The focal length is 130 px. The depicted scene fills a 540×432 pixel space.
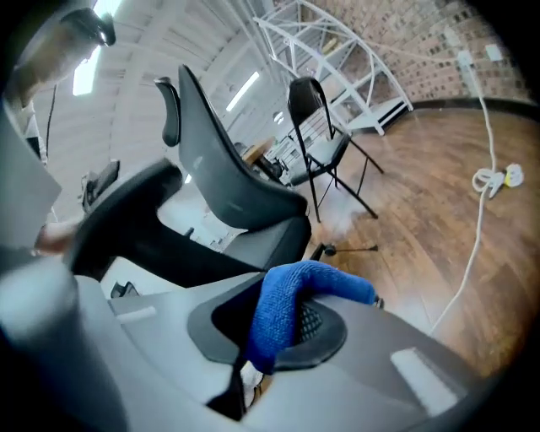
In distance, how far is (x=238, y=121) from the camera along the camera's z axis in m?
4.314

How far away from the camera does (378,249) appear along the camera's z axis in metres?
0.464

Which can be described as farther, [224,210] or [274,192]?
[224,210]

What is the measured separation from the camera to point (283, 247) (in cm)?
24.7

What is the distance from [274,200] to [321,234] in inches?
26.88

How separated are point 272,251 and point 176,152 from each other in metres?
3.743

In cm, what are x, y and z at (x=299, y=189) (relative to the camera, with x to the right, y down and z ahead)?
(43.6, -34.2, 194.2)

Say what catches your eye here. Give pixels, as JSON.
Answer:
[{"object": "cloth", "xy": [291, 295]}]

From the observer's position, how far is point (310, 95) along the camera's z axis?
466 millimetres

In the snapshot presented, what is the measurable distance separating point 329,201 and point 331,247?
0.545 metres

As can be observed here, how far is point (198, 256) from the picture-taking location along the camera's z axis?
149 millimetres

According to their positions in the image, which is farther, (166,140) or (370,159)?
(370,159)

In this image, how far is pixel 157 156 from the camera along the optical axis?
8.160 feet

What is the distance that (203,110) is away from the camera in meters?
0.246

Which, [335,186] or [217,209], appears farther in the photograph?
[335,186]

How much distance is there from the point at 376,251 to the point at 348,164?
1.076m

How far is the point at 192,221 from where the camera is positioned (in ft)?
13.806

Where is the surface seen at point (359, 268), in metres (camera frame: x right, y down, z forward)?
(0.399, 0.261, 0.482)
